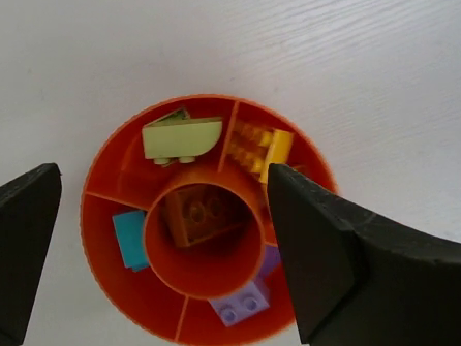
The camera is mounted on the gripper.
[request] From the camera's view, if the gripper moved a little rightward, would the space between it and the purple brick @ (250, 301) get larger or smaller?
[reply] smaller
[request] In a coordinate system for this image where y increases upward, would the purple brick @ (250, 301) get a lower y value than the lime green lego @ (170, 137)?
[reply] yes
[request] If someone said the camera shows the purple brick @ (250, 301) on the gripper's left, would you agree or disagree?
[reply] disagree
